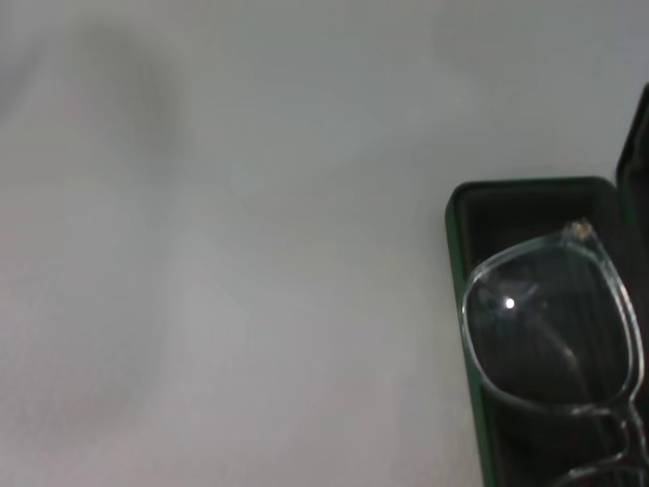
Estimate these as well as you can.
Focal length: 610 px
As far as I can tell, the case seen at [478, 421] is 221 millimeters from the camera.
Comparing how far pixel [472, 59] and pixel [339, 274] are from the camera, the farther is pixel [472, 59].
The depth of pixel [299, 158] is 269 millimeters.
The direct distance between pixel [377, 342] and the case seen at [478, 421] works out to 46 millimeters.
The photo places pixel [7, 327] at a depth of 235 millimeters.
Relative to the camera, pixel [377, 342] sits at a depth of 238 millimeters.
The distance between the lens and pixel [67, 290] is 241 millimeters.
